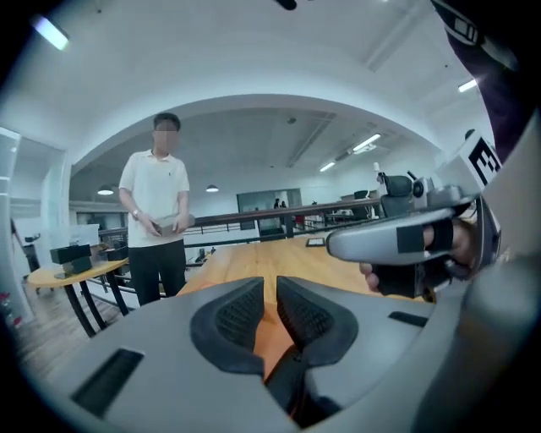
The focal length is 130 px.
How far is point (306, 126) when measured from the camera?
3805 mm

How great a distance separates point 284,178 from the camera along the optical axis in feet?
23.59

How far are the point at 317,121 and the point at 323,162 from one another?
377.4 centimetres

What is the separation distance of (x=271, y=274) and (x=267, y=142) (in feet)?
16.98

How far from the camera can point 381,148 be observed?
4.50m

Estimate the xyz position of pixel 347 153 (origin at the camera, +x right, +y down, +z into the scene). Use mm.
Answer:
(3501, -2828, 4974)

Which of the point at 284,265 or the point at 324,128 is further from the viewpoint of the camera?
the point at 324,128

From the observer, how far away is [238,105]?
1244 millimetres

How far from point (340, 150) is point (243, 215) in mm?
6555

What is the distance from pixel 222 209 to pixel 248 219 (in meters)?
6.13

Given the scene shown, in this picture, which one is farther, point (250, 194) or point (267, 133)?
point (250, 194)

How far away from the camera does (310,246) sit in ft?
2.57

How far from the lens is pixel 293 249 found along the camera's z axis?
2.536ft

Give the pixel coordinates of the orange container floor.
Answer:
(275, 338)

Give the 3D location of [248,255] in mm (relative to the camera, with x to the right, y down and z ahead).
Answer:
(-129, 238, 727)

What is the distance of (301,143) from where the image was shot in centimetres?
489.7

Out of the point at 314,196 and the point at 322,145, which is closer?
the point at 322,145

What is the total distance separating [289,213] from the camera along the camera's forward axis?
121.4 cm
